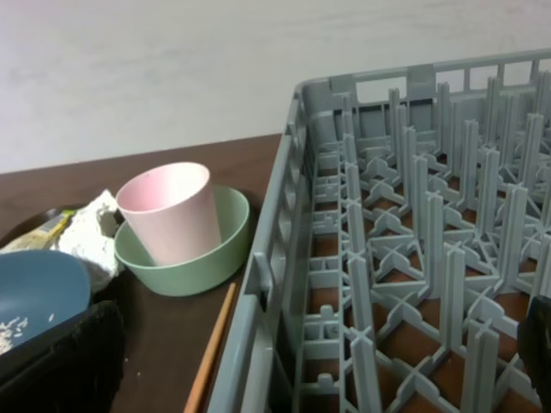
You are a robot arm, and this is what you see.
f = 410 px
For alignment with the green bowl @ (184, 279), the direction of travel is left.
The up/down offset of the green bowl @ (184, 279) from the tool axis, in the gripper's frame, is 5.0 in down.
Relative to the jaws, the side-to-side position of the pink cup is 3.9 in left.
